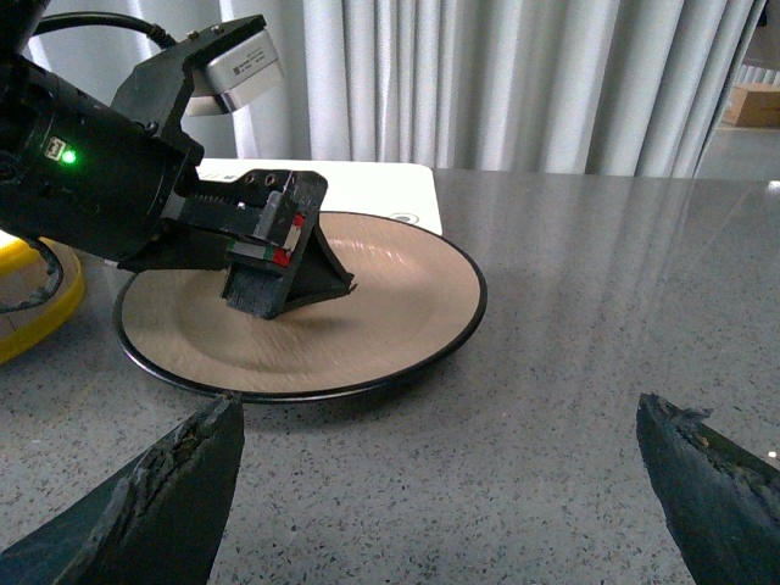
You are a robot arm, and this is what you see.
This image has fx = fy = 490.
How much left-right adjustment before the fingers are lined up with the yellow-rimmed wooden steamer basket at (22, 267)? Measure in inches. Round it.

Left: 9 inches.

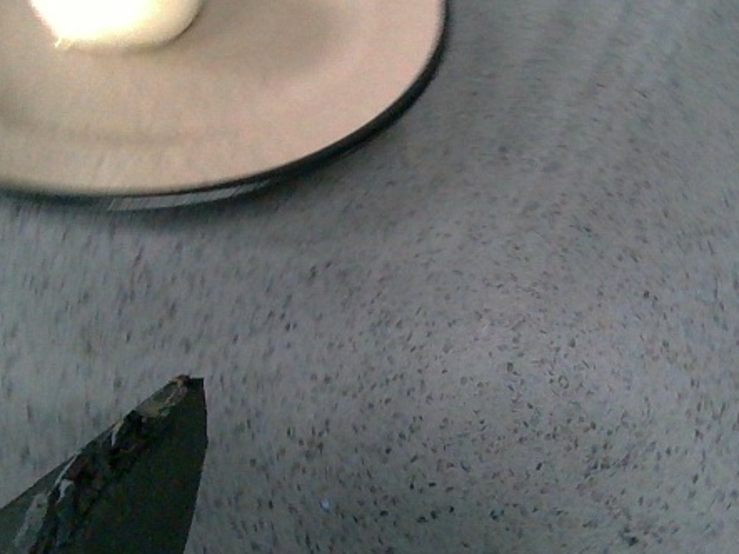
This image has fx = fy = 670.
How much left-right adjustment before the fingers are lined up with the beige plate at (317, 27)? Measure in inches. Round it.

Left: 2 inches.

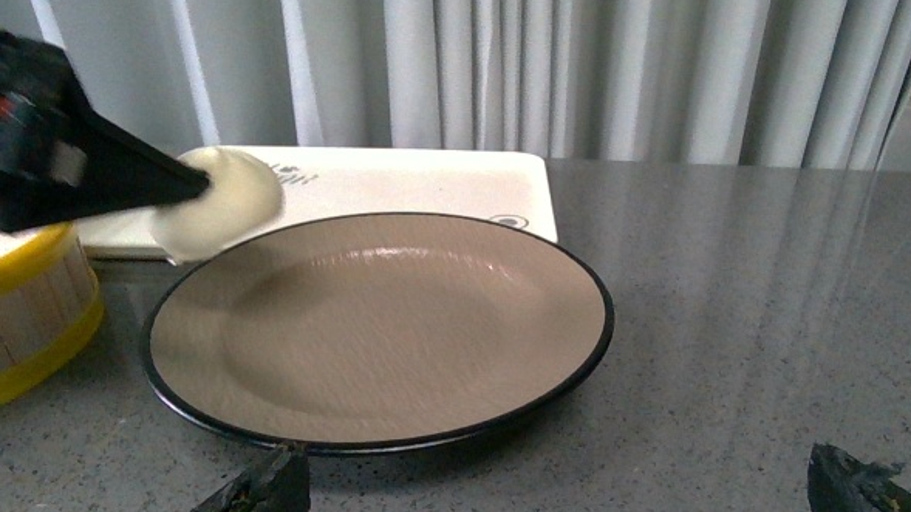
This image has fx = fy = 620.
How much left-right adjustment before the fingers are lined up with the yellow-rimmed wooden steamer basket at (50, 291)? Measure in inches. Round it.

Left: 10 inches.

